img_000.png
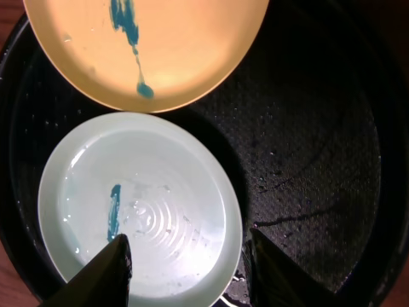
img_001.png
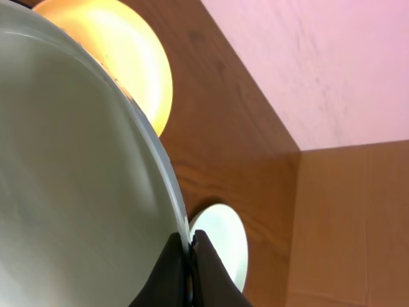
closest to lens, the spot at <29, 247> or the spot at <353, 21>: the spot at <29, 247>
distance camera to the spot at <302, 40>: 23 inches
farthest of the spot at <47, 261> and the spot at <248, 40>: the spot at <248, 40>
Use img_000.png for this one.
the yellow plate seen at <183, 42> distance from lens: 8 inches
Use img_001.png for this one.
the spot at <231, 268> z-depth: 21 inches
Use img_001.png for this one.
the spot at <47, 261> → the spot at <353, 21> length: 24 inches
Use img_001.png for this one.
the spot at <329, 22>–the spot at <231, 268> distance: 20 inches
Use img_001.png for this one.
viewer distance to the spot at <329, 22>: 21 inches
